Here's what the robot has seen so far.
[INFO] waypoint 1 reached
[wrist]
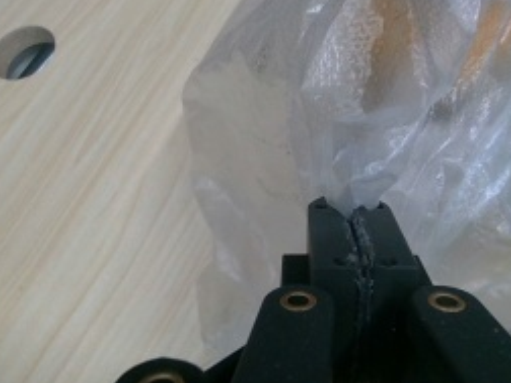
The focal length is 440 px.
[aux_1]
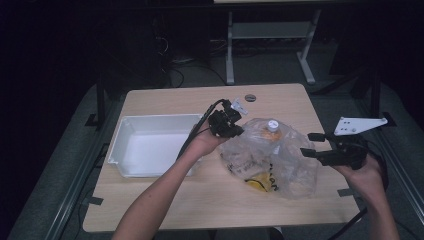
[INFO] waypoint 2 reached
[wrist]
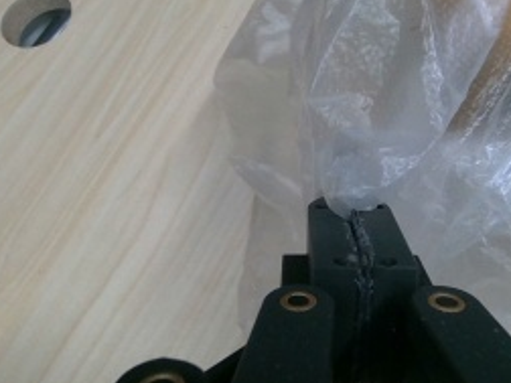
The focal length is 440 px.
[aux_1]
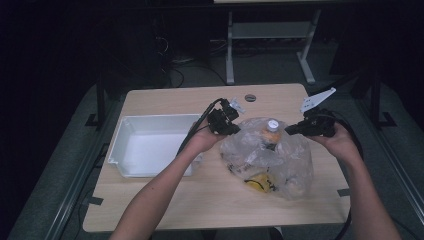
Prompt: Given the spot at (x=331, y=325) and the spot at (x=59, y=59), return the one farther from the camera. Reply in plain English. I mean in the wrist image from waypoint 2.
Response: the spot at (x=59, y=59)

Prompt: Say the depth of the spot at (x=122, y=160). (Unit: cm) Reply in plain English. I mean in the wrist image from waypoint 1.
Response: It's about 29.3 cm away.

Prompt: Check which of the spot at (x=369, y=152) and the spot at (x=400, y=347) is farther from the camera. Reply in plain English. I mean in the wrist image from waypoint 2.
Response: I think the spot at (x=369, y=152).

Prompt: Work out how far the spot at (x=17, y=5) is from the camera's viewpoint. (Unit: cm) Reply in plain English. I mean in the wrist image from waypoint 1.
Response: Somewhere near 37.1 cm.

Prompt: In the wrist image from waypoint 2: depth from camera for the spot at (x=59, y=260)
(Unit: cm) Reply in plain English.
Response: Its depth is about 25.1 cm.

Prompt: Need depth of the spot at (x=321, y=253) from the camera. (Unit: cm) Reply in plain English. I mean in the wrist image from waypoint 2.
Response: Roughly 8.3 cm.

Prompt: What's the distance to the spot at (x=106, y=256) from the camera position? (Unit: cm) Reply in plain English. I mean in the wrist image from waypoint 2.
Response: Around 24.7 cm.

